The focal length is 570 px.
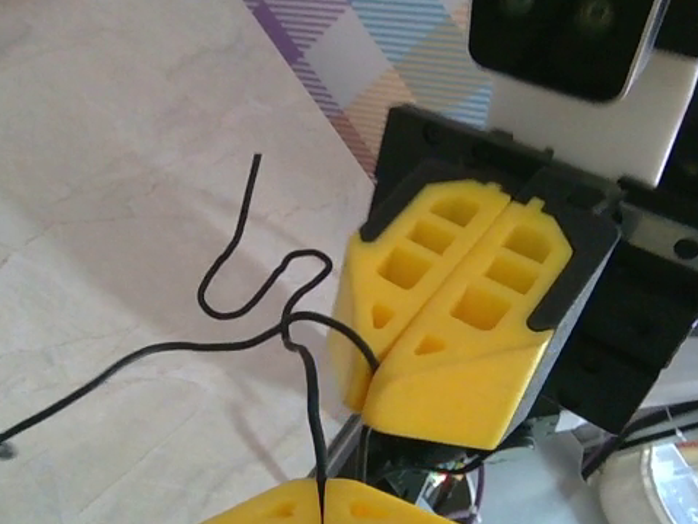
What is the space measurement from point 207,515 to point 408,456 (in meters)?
0.192

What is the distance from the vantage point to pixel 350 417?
477mm

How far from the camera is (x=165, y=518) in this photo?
0.321 meters

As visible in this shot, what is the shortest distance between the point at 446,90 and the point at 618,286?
0.585m

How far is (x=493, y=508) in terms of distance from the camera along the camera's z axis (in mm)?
566

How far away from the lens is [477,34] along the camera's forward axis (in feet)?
0.487

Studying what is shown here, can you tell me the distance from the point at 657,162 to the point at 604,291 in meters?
0.037

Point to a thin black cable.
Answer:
(311,384)

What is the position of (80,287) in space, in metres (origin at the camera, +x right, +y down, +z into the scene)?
(-0.171, 0.016, 0.355)

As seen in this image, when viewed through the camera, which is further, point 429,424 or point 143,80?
point 143,80

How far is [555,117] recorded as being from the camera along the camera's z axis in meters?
0.166

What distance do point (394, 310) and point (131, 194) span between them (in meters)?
0.354

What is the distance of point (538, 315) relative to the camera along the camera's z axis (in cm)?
11.8

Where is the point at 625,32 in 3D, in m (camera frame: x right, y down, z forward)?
(0.060, -0.049, 0.129)

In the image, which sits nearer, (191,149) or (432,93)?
(191,149)

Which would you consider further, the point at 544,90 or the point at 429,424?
the point at 544,90

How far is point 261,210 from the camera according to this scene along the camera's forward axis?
1.720 feet

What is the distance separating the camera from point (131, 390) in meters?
0.346
